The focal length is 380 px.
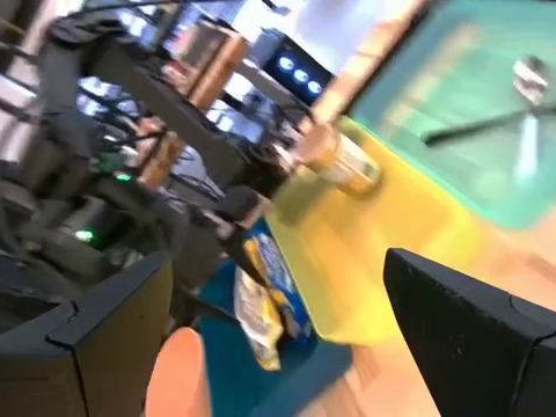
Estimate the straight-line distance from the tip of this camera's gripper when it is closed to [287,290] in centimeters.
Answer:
34.9

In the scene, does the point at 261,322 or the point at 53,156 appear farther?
the point at 261,322

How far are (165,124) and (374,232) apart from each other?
1.052ft

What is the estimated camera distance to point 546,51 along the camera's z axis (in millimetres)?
415

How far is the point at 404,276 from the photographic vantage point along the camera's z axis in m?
0.104

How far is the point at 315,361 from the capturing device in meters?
0.390

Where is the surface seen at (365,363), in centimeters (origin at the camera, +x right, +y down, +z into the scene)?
(9.3, 16.5, 41.1)

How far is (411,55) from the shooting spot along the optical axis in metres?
0.512

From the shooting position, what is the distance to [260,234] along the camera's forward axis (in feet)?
1.702

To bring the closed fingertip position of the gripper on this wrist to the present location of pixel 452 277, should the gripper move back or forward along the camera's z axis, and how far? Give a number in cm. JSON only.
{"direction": "back", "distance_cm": 1.9}

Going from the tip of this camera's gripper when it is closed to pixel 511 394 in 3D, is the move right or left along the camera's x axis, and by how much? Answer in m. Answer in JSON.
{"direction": "right", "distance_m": 0.039}

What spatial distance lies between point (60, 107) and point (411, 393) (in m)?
0.435

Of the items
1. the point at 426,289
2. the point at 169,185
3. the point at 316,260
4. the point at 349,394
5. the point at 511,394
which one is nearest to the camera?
the point at 511,394

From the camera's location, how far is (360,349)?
42.3 centimetres

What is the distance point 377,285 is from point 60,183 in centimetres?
34.7

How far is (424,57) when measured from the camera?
51.6 cm

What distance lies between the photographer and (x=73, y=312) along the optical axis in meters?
0.067

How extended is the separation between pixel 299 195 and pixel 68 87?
346mm

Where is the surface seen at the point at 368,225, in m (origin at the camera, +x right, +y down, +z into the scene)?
(0.116, 0.021, 0.497)

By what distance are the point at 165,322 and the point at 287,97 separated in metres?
1.638

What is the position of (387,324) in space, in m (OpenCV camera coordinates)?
(0.111, 0.119, 0.393)

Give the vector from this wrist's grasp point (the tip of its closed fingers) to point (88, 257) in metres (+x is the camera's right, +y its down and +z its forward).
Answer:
(-0.149, 0.020, 0.170)

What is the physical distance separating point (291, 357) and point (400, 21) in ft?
1.838

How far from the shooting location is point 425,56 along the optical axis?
515mm

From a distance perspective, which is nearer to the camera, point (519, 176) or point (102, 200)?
point (102, 200)

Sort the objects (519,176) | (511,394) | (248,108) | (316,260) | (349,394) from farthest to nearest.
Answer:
(248,108) → (316,260) → (349,394) → (519,176) → (511,394)

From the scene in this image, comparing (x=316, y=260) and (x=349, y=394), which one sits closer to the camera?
(x=349, y=394)
